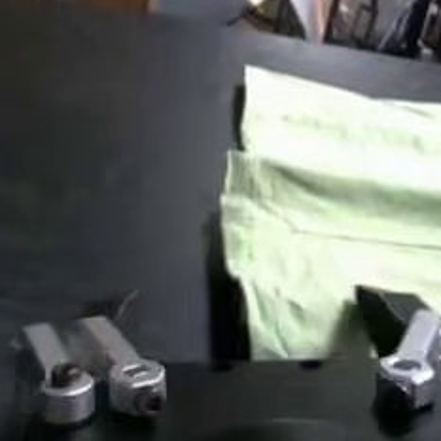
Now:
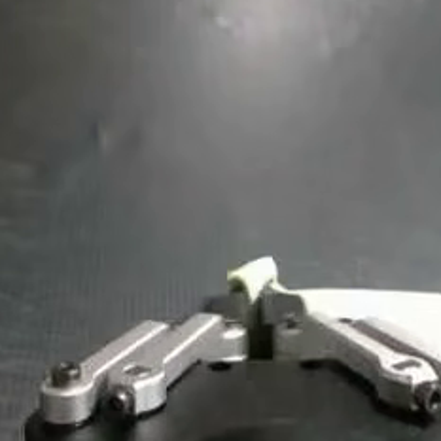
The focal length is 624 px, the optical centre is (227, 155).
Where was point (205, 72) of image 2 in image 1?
[208, 128]
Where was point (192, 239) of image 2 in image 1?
[188, 245]
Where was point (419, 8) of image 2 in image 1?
[416, 90]
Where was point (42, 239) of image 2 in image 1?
[45, 239]
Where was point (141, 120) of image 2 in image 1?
[145, 159]
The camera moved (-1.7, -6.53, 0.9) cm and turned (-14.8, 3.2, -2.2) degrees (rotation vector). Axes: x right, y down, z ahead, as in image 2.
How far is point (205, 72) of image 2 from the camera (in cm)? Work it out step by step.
Same point in image 1: (208, 128)
Lens distortion: small
Corrected for the turn = (208, 128) rotated by (14.8, -3.2, 2.2) degrees = (175, -41)
Parallax in y = -41 − 72 = -113 px
Pixels from centre = -41 − 155 = -196 px
Depth = (focal length × move down − pixels from centre × move ahead) ÷ parallax = (624 × (-6.53) − (-196) × 0.9) ÷ (-113) = (-4074.72 − (-176.4)) ÷ (-113) = -3898.32 ÷ (-113) = 34.5 cm
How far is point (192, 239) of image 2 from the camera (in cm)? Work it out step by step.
Same point in image 1: (188, 245)
Lens distortion: small
Corrected for the turn = (188, 245) rotated by (14.8, -3.2, 2.2) degrees = (153, 81)
Parallax in y = 81 − 239 = -158 px
Pixels from centre = 81 − 155 = -74 px
Depth = (focal length × move down − pixels from centre × move ahead) ÷ parallax = (624 × (-6.53) − (-74) × 0.9) ÷ (-158) = (-4074.72 − (-66.6)) ÷ (-158) = -4008.12 ÷ (-158) = 25.4 cm
